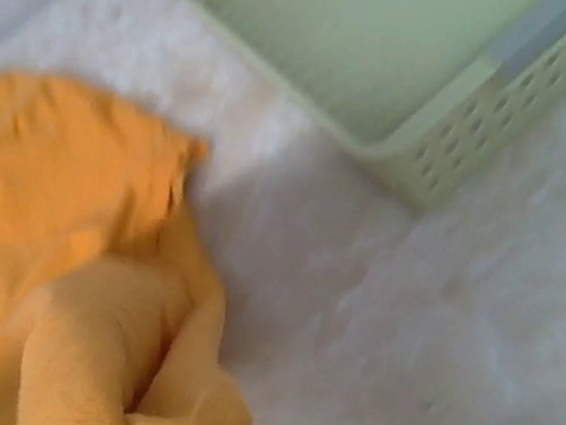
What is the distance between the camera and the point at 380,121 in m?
0.385

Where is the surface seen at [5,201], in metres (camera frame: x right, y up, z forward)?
(-0.207, 0.008, 0.464)

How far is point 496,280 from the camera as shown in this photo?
31.9 cm

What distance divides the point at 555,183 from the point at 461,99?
8.8cm

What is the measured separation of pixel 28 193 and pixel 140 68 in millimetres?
131

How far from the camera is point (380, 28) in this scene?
16.32 inches

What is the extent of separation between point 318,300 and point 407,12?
18.7 centimetres

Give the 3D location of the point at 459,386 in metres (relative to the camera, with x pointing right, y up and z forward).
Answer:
(0.080, -0.080, 0.304)

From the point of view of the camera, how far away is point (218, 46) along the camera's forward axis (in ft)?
1.560

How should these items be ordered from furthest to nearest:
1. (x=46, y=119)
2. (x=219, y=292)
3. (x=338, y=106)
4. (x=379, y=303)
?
1. (x=46, y=119)
2. (x=338, y=106)
3. (x=219, y=292)
4. (x=379, y=303)

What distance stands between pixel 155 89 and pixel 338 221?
7.80 inches

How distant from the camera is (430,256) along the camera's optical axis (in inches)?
13.31

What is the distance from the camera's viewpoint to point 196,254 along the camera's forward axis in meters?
0.386

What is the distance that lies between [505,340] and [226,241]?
169mm

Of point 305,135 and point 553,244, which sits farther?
point 305,135

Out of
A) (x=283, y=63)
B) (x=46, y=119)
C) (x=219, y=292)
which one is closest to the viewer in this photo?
(x=219, y=292)

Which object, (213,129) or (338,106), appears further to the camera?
(213,129)

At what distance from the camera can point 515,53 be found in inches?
10.74

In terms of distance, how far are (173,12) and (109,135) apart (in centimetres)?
12.2

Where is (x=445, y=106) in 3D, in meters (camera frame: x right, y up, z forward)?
(0.064, 0.043, 0.272)

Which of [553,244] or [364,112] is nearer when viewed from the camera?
[553,244]

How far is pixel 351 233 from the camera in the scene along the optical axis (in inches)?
14.30

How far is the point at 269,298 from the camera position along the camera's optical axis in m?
0.367
